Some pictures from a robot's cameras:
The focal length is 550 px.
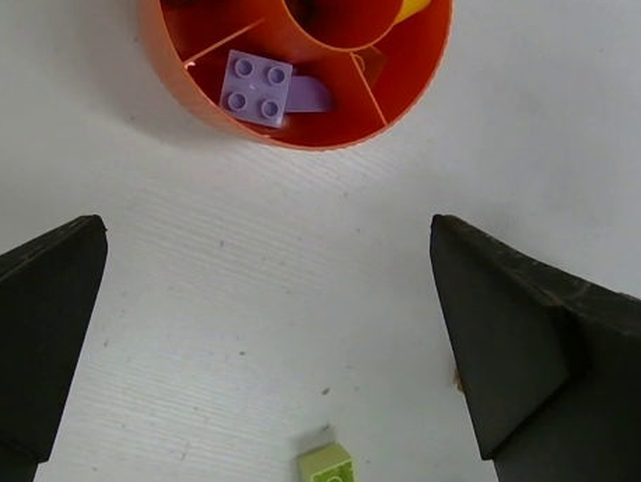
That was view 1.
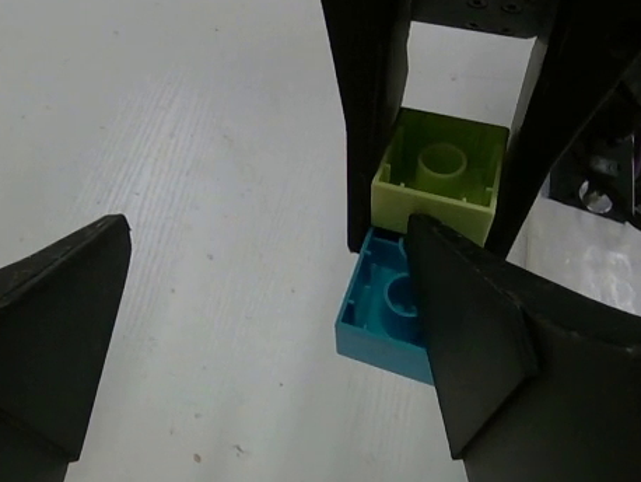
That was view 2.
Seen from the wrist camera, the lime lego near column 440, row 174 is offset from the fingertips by 4.8 centimeters right.
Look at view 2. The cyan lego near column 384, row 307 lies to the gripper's right.
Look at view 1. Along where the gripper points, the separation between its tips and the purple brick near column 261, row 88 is 11.1 centimeters.
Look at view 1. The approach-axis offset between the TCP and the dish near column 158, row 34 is 11.5 centimeters.
